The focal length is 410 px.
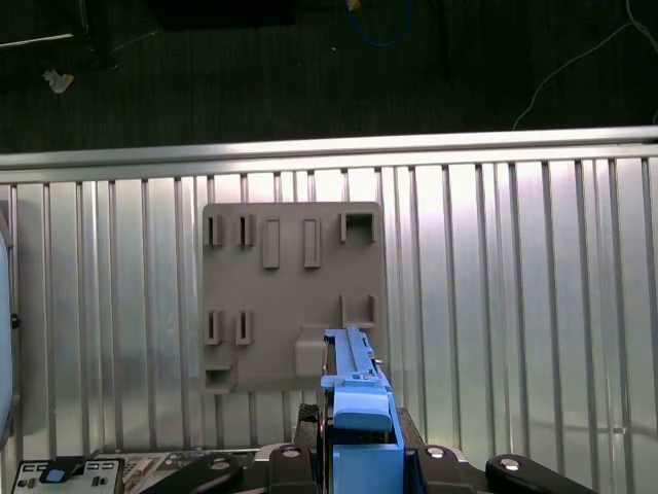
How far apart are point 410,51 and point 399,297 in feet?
3.643

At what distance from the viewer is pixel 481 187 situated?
0.483 meters

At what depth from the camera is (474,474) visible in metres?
0.105

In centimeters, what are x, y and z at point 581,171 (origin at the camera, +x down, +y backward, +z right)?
(-9.6, -48.1, 30.1)

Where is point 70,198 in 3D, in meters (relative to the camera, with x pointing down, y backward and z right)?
(-0.064, -0.481, -0.309)

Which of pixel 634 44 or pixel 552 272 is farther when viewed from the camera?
pixel 634 44

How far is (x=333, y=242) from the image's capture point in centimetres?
46.8

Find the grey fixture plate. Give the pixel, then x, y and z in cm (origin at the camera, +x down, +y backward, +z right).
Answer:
(293, 298), at (5.3, -46.6, -4.1)

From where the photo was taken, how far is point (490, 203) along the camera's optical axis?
0.481 metres

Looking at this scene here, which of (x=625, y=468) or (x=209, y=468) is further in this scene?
(x=625, y=468)

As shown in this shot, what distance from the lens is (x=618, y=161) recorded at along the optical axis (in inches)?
18.92

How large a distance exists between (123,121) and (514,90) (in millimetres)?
1275

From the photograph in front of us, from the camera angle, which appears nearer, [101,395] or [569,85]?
[101,395]

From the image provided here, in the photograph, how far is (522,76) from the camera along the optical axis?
132.1 cm

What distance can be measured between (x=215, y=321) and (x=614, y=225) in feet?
1.577

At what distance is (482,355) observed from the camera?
18.78 inches

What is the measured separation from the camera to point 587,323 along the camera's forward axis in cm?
47.8

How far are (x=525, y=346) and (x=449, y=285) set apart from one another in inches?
4.54
